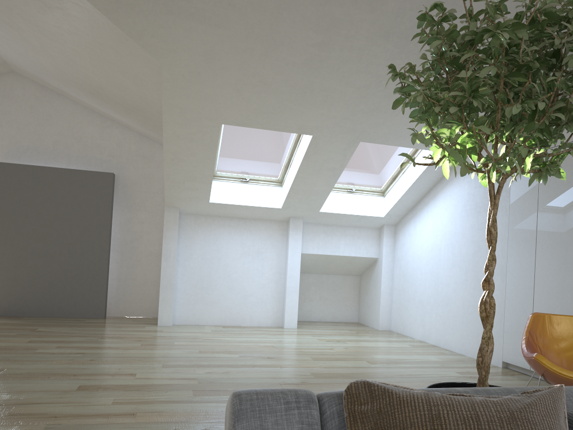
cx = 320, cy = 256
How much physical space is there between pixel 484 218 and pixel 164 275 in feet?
14.6

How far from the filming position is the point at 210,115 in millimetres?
5325

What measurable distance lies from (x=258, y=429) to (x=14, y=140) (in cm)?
819

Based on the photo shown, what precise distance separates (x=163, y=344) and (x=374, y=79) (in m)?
3.67

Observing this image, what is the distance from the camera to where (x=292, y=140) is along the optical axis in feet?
21.2

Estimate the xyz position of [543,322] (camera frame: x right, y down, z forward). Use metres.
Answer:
(1.69, 0.50, 3.78)

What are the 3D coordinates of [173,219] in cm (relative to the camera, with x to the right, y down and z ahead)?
(-214, -54, 720)

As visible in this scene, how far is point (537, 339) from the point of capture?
372cm

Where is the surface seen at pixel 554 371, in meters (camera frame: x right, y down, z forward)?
(1.51, 0.75, 3.22)

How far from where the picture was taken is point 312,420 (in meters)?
1.12

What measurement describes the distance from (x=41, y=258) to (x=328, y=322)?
465 cm

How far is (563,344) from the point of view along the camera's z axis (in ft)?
12.2

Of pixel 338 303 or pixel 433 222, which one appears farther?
pixel 338 303

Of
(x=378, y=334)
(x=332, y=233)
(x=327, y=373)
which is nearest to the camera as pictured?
(x=327, y=373)

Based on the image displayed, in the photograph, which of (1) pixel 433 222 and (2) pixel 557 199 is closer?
(2) pixel 557 199

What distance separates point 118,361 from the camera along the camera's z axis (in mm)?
4578

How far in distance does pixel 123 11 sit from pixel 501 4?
11.2 ft

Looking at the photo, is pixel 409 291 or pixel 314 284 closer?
pixel 409 291

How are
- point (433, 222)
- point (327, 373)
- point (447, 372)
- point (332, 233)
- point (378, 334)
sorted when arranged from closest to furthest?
point (327, 373) < point (447, 372) < point (433, 222) < point (378, 334) < point (332, 233)

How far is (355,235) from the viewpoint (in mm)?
8121

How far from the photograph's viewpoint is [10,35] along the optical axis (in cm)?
579

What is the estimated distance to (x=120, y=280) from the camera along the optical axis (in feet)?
26.1

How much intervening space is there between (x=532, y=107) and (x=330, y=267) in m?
7.08
